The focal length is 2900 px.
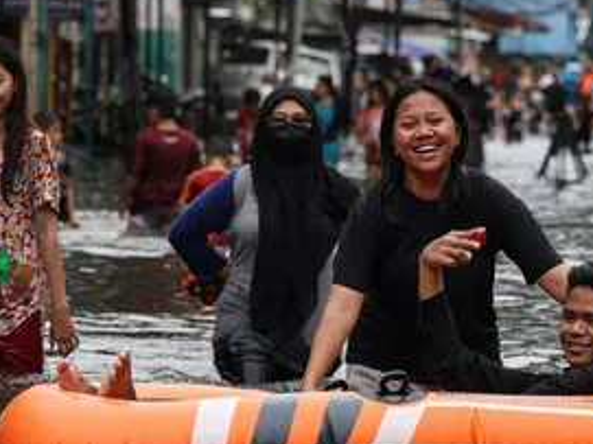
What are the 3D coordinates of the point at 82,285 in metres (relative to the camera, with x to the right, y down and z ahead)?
(-1.44, 0.43, 19.53)

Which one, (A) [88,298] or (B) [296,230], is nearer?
(B) [296,230]

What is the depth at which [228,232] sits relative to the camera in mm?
11548

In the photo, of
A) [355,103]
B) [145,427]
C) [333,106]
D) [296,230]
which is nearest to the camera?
[145,427]

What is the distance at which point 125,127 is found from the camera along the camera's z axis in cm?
4898

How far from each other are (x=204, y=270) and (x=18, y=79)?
3.52 ft

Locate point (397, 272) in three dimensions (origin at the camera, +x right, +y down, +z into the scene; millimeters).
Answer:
(335, 167, 9650)

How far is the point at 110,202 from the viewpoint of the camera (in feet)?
108

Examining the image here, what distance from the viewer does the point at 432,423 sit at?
921cm

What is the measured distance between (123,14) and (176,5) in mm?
22914

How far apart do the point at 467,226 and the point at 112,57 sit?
49.3 meters

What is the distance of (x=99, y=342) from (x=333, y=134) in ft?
71.4

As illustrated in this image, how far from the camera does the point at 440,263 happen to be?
919 centimetres

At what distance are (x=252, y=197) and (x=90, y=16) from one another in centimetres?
3211

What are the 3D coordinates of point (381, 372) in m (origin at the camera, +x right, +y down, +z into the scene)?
(0.29, 0.51, 9.70)

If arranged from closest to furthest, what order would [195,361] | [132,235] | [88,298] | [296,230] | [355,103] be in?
[296,230], [195,361], [88,298], [132,235], [355,103]

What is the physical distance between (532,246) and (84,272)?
1128 cm

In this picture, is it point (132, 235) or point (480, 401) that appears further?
point (132, 235)

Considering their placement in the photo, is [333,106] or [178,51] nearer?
[333,106]

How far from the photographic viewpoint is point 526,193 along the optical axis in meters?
38.3

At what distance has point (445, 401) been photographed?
30.5 ft

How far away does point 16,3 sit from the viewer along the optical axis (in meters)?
46.6

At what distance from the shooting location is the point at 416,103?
31.3 ft
